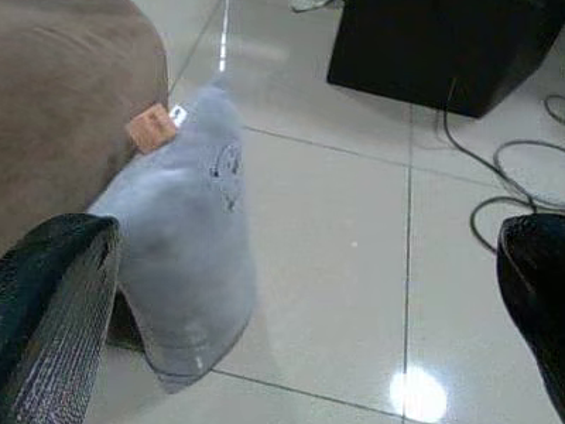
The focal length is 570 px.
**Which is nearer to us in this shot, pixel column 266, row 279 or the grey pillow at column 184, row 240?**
grey pillow at column 184, row 240

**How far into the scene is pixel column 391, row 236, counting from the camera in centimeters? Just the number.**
104.3

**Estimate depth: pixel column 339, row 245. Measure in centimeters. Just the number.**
101.4

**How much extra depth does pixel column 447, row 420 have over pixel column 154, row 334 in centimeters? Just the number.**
13.3

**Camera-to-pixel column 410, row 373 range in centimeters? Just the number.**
88.1

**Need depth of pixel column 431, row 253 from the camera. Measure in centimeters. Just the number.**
102.8

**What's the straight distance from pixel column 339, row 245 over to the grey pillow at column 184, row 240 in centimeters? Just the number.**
45.0

